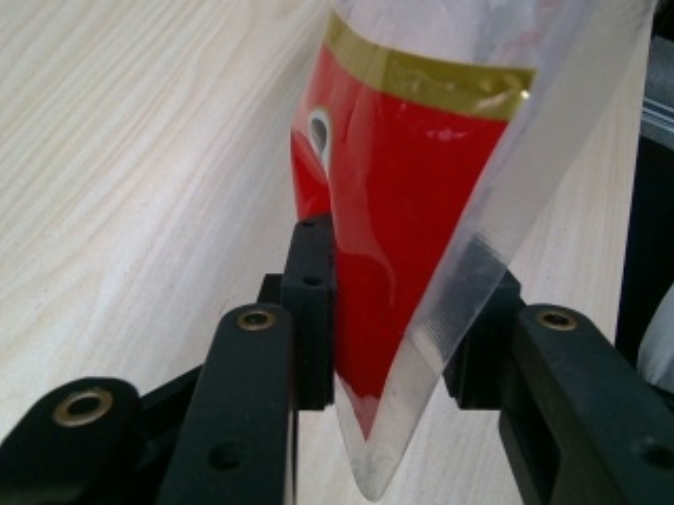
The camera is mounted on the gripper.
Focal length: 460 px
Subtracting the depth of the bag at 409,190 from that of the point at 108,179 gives 0.159m.
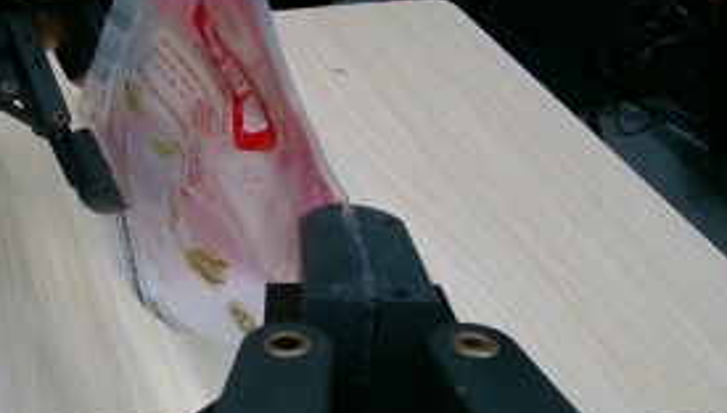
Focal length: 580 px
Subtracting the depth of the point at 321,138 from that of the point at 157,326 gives -0.152m.
